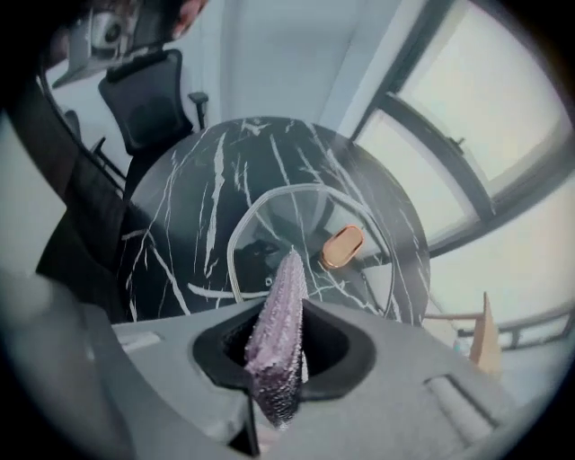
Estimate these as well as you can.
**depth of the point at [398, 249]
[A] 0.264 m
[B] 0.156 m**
A

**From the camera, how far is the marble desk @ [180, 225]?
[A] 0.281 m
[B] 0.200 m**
B

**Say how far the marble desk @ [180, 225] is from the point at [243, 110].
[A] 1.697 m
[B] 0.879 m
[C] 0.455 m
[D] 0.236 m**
B

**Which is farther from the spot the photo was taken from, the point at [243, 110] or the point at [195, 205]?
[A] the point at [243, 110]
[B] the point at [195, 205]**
A

